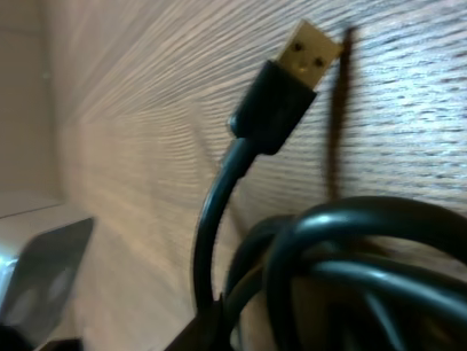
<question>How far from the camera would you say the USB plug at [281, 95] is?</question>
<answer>85 mm from the camera.</answer>
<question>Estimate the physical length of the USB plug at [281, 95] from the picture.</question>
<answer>I'd put the USB plug at [281, 95] at 30 mm.</answer>
